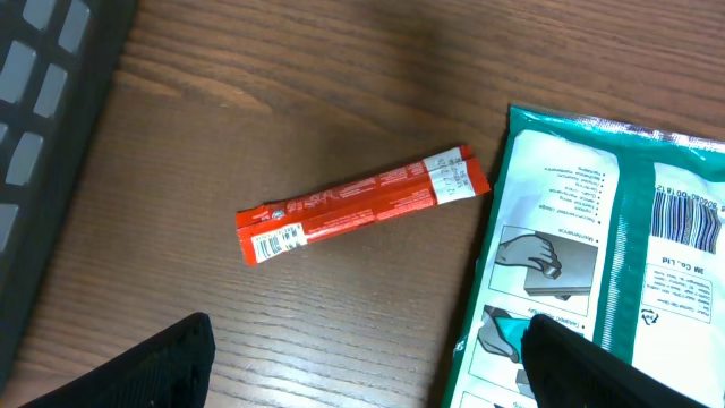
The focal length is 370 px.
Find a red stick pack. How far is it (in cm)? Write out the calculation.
Pixel: (280, 226)
Edges: (240, 240), (479, 165)
Size in pixels = √((479 - 240)² + (240 - 165)²) = 250 px
Real size ≈ 15.7 cm
Depth = focal length · real size / size in pixels = 370 · 15.7 / 250 = 23.2 cm
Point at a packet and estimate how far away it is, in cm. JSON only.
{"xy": [603, 258], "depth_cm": 19.8}
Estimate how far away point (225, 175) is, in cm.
23.6
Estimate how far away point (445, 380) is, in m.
0.227
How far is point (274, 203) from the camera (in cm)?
23.5
